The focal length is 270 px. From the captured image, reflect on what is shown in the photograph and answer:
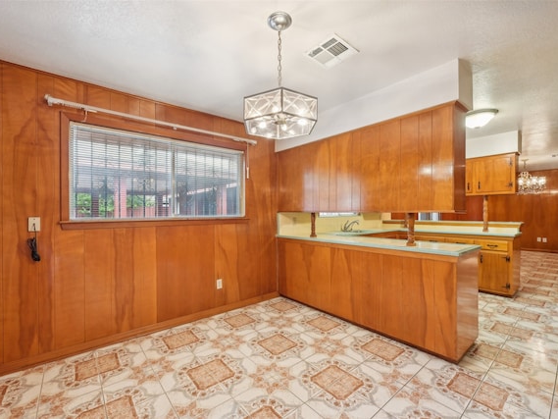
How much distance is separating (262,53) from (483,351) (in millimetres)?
3264

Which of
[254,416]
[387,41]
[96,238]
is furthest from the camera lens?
[96,238]

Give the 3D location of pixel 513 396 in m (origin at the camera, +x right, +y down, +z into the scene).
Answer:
(1.61, 1.29, 1.93)

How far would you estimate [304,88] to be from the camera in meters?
2.86

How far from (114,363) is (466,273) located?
10.5 ft

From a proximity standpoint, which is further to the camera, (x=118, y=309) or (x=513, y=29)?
(x=118, y=309)

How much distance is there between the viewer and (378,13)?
1.77 metres

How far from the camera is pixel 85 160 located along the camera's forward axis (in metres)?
2.59

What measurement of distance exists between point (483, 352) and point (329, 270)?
5.26 ft

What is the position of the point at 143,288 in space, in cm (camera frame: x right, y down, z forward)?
(-146, 85, 288)

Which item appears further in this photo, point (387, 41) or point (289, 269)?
point (289, 269)

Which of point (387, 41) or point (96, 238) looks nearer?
point (387, 41)

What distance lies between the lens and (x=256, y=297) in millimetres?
3859

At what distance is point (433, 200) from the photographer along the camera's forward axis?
2.49 m

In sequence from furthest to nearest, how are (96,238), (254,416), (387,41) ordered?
(96,238), (387,41), (254,416)

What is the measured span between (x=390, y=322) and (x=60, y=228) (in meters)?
3.26

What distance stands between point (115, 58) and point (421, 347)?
12.0 ft

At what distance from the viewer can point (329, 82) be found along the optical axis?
2.72 m

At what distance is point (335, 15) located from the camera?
69.9 inches

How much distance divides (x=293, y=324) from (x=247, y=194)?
177 centimetres

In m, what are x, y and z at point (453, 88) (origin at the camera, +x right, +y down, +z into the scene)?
(1.47, -1.02, 2.34)

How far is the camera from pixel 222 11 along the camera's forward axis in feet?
5.62

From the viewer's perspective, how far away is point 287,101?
5.64 ft
